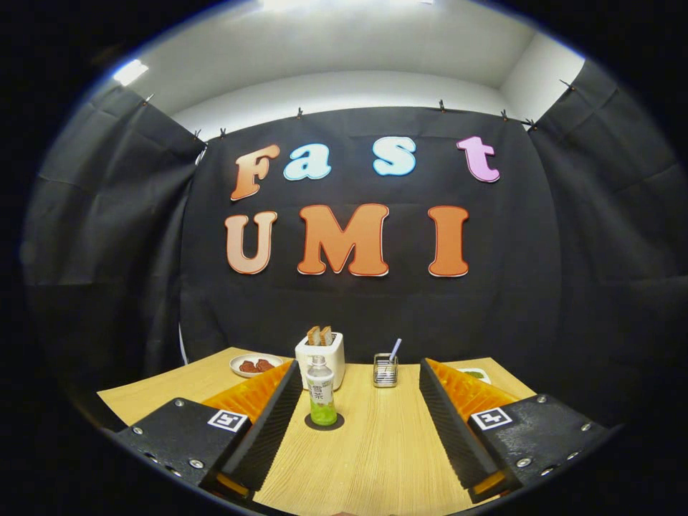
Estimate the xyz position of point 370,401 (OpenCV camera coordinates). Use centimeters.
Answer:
(4.9, 33.3, 39.0)

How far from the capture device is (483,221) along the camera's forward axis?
712 millimetres

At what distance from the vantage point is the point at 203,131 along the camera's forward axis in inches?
43.83

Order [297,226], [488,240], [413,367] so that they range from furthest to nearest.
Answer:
[297,226], [488,240], [413,367]

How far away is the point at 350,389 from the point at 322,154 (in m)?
0.950

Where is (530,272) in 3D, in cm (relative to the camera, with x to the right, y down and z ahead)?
(65.9, 5.2, 64.0)

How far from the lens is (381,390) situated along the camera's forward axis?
432 mm

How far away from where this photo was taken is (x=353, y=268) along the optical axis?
77.0 centimetres

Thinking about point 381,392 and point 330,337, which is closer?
point 381,392

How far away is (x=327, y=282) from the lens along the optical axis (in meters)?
0.785

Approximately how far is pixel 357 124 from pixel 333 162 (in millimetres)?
274

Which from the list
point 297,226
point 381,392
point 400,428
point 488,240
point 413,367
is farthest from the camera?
point 297,226

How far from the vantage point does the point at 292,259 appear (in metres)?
0.828

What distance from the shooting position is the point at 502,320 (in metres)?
0.637

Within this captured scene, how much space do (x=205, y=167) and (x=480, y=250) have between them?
1398mm

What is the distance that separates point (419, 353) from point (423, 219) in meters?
0.517

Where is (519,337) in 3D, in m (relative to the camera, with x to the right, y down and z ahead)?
(0.610, 0.318, 0.608)

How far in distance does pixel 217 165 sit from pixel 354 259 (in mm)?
950

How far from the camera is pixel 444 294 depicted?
70.0 cm

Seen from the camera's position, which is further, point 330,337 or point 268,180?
point 268,180

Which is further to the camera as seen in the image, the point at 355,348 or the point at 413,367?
the point at 355,348

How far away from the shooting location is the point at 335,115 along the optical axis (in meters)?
0.952

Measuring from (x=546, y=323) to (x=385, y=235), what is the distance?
722mm
